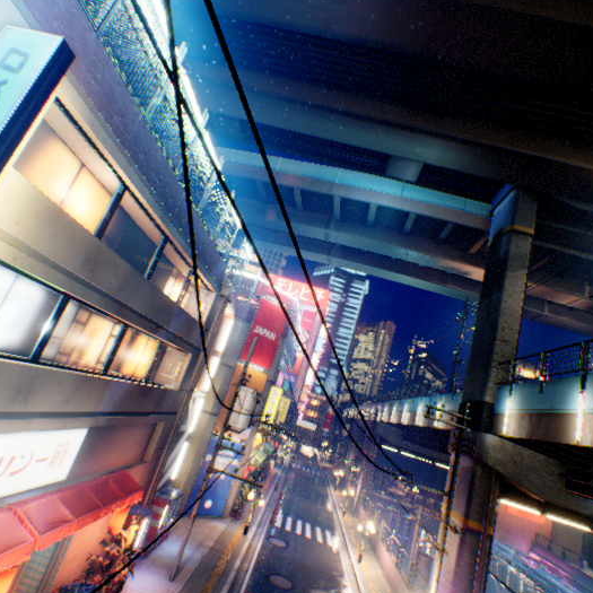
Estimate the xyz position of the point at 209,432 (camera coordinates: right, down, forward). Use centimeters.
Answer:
(-525, 823, 2187)

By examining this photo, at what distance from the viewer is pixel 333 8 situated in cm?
1618

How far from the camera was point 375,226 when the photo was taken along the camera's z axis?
32381 millimetres

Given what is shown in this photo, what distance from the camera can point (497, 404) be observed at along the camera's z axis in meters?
18.8

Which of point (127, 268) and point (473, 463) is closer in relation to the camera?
point (127, 268)

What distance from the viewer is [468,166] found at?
22177mm

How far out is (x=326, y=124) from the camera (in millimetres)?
22634

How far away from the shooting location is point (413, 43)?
1647 centimetres

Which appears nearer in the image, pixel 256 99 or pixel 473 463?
pixel 473 463

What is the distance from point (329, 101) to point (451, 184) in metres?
11.3

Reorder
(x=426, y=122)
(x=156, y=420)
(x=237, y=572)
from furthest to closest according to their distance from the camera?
1. (x=426, y=122)
2. (x=237, y=572)
3. (x=156, y=420)

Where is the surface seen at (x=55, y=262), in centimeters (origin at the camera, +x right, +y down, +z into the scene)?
(-481, -67, 732)

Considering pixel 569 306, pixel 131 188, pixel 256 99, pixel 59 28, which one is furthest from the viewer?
pixel 569 306

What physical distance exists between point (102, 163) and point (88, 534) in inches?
451

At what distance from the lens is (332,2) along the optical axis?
52.4ft

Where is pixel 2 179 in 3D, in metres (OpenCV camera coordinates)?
(-4.65, -1.86, 5.83)

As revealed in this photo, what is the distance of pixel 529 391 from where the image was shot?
53.6ft

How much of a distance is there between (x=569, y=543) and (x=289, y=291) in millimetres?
59007

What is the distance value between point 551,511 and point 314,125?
83.1ft

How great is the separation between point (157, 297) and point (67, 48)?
24.6 ft

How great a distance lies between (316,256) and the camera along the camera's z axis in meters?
38.9

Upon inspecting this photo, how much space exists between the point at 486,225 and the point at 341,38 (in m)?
18.0

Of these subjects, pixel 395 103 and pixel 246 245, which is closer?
pixel 246 245
